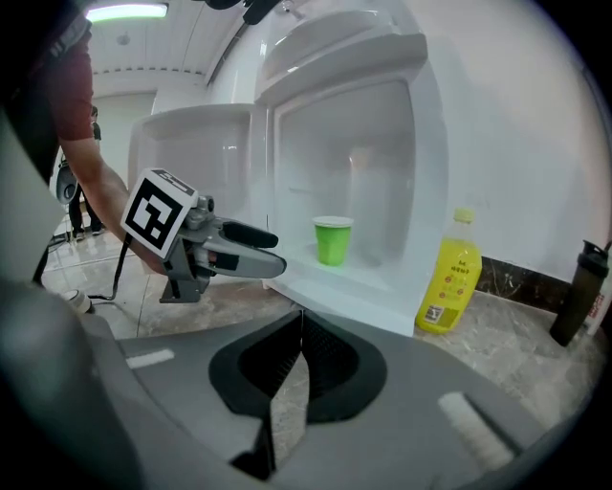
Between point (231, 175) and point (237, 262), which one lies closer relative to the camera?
point (237, 262)

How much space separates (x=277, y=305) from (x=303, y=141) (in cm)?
35.5

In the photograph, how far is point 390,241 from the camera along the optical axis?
0.956ft

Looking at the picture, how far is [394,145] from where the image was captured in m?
0.25

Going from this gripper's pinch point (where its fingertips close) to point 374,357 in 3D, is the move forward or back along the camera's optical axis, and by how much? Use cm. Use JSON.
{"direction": "back", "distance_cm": 6.0}

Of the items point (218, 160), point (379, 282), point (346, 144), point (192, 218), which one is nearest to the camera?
point (192, 218)

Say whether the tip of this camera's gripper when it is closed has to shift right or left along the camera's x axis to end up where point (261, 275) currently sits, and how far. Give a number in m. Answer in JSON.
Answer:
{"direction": "left", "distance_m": 0.042}

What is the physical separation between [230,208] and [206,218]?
0.470 feet

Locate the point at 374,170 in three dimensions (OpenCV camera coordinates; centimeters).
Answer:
(16.0, -15.7, 29.0)

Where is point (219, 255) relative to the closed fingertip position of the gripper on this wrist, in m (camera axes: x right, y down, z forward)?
(-0.082, -0.037, 0.035)

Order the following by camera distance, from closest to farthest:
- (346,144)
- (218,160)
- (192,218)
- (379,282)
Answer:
(192,218) → (379,282) → (218,160) → (346,144)

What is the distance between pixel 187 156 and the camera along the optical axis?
239 millimetres

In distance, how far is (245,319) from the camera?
23.2cm

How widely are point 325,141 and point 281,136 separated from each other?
131 millimetres

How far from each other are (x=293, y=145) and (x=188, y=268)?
291mm

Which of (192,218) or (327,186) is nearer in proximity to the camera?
(192,218)

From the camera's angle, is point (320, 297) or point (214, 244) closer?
point (214, 244)

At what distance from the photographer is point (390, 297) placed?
0.595 ft

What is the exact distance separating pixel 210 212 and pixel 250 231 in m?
0.07

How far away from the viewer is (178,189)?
0.11 m

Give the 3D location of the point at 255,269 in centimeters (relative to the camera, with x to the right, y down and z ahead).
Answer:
(-5.4, 3.3, 15.8)

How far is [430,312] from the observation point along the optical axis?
0.17m

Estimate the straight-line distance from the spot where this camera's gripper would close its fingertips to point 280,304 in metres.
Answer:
0.19

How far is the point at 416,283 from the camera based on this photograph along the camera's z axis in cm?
15.6

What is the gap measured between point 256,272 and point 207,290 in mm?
240

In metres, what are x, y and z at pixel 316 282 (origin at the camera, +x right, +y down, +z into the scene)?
(0.023, 0.078, 0.256)

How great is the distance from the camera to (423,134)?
0.376ft
